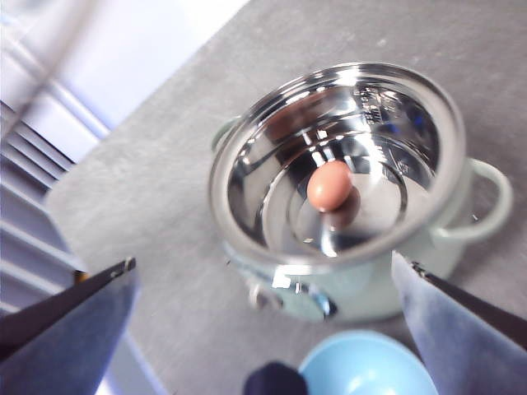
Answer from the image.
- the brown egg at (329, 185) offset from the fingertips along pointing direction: 24.1 cm
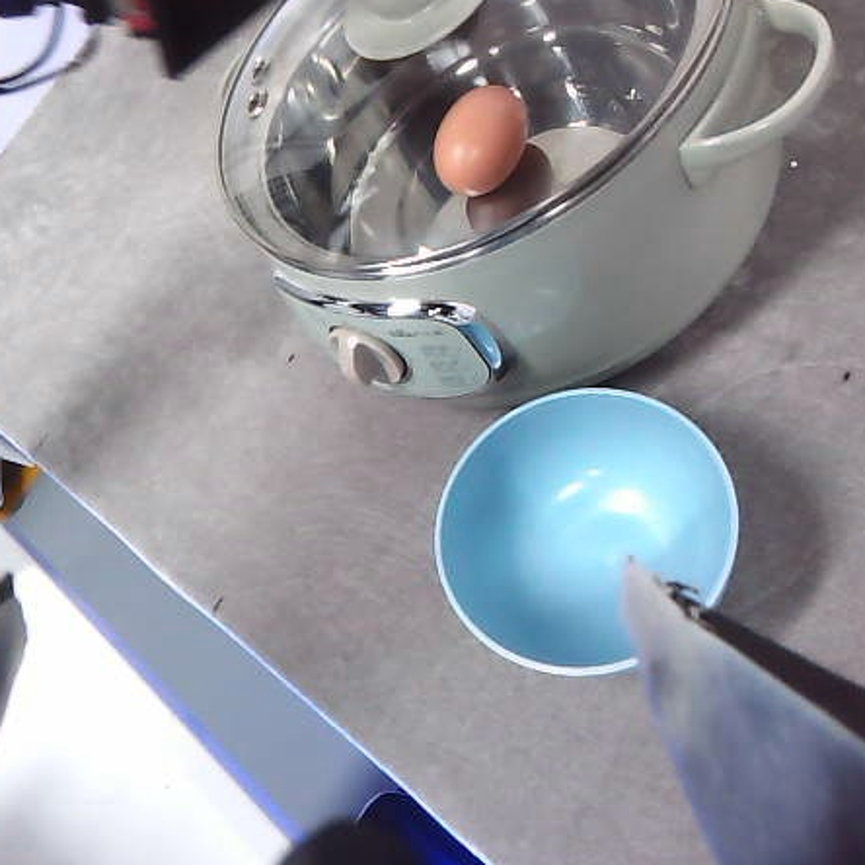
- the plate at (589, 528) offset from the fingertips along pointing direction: 23.6 cm
